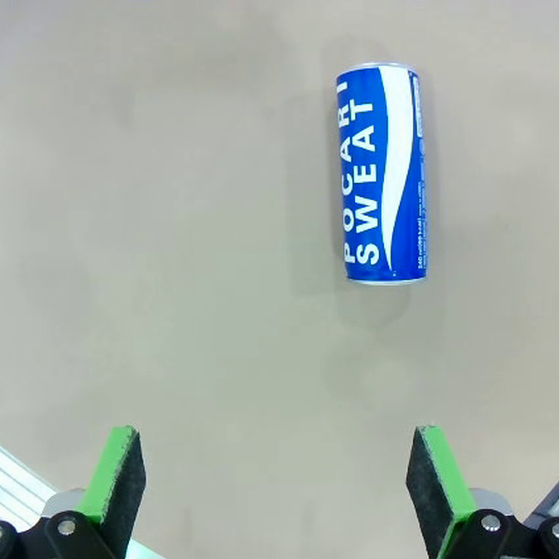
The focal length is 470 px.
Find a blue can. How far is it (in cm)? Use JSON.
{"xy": [379, 115], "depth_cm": 24.9}
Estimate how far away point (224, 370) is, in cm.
34.1
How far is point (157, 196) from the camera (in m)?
0.315
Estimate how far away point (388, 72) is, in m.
0.242
